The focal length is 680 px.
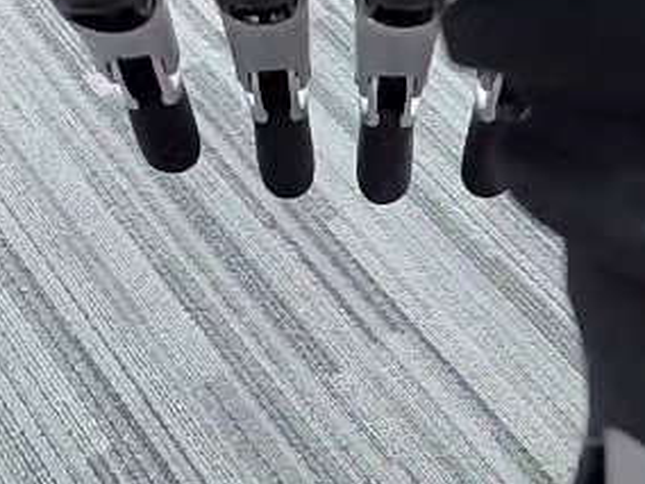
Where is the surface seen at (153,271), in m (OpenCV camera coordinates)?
(-0.148, 0.027, 0.616)

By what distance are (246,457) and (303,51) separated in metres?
0.439

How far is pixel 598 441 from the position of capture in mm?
65

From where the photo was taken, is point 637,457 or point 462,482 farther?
point 462,482

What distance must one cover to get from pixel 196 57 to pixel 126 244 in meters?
0.254

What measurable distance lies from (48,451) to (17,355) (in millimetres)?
85

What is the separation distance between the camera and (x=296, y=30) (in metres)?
0.139

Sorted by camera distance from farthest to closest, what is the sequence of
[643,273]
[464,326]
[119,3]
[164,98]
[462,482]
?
1. [464,326]
2. [462,482]
3. [164,98]
4. [119,3]
5. [643,273]

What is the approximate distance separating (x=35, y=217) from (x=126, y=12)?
0.551 metres

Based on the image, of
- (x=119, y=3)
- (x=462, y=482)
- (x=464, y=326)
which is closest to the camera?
(x=119, y=3)

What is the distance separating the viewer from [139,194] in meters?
0.662

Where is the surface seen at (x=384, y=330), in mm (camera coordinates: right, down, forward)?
(57, 80, 616)

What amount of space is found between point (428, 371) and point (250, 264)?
0.188 metres

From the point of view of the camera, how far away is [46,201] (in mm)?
643

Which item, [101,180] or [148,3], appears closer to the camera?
[148,3]

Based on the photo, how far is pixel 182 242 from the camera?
0.639 meters

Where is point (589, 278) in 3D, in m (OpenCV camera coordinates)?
(0.021, 0.003, 0.054)

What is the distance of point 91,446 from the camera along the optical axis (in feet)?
1.706

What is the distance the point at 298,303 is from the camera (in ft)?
2.030

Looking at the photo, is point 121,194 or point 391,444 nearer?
point 391,444

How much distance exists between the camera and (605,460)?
68 mm

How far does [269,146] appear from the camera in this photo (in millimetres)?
176

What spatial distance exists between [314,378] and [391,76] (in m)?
0.453
